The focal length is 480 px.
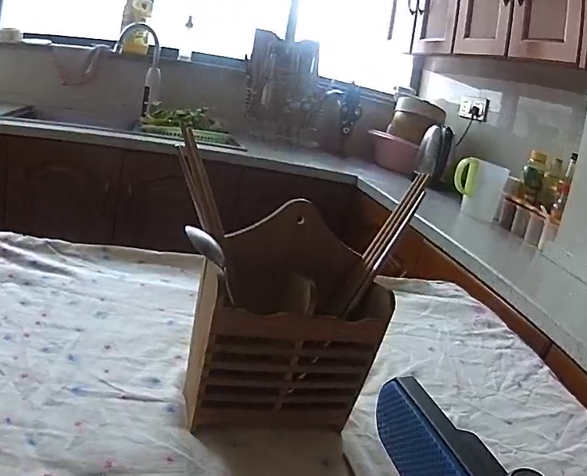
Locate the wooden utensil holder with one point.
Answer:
[288,367]

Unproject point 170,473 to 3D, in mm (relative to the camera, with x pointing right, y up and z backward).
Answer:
(-81, -170, -309)

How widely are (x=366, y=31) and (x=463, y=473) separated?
2.265m

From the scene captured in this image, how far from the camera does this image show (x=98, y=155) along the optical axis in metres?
1.283

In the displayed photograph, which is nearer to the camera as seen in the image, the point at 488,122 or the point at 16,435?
the point at 16,435

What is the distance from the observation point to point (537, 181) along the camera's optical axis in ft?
4.439

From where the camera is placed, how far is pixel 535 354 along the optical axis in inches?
26.40

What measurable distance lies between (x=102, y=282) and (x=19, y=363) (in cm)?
19.7

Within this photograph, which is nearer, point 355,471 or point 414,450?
point 414,450

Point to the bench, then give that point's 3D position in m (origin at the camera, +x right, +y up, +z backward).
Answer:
(58, 324), at (-0.237, -0.090, -0.446)

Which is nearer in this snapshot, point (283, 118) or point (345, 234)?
point (345, 234)

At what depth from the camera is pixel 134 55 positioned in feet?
5.476

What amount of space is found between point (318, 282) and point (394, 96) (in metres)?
1.916

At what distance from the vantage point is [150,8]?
5.664 ft

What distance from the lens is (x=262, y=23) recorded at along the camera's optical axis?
6.449ft

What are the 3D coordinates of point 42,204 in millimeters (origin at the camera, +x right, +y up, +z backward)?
(-733, 104, -1284)

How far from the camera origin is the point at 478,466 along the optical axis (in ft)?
0.261

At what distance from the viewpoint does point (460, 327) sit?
700mm

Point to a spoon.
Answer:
(208, 250)

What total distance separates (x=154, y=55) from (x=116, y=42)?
0.217 metres
